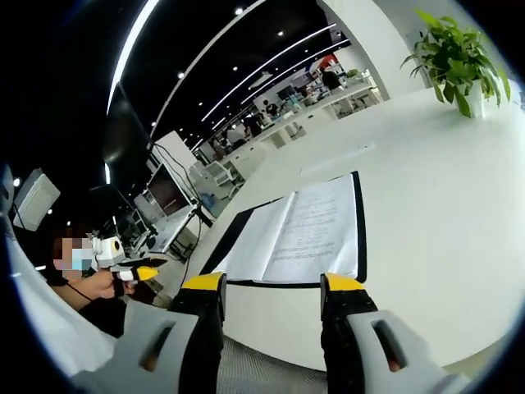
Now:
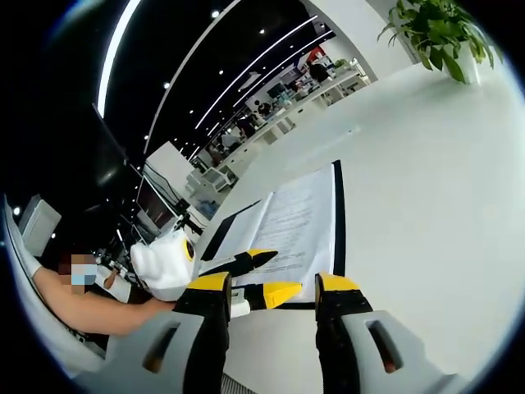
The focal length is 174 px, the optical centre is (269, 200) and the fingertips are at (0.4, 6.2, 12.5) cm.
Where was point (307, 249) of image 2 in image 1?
[335, 240]
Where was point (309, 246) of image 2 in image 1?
[337, 238]
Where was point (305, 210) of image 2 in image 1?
[330, 209]
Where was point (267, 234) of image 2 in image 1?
[295, 227]
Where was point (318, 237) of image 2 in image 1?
[345, 232]
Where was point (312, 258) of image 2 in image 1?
[341, 247]
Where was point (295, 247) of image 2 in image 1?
[324, 239]
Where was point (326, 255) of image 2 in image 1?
[352, 246]
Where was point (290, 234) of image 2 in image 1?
[318, 228]
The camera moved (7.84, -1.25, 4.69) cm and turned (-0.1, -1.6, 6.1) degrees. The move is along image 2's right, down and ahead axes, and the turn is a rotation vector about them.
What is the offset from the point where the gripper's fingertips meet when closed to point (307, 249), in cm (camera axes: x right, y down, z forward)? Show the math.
In image 1: (335, 240)
Lens distortion: too large to triangulate
Estimated depth ≈ 23.6 cm
Right of the camera ≈ 5.4 cm
Down from the camera ≈ 6.9 cm
Offset = (right, down, depth) − fingertips = (5.4, 6.9, 23.6) − (0.4, 6.2, 12.5) = (5.0, 0.7, 11.1) cm
Would closing now pinch that exact spot? no
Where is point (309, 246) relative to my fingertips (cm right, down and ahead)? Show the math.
In image 1: (337, 238)
Lens distortion: too large to triangulate
Estimated depth ≈ 23.6 cm
Right of the camera ≈ 5.7 cm
Down from the camera ≈ 6.5 cm
Offset = (right, down, depth) − fingertips = (5.7, 6.5, 23.6) − (0.4, 6.2, 12.5) = (5.3, 0.3, 11.1) cm
Would closing now pinch that exact spot? no
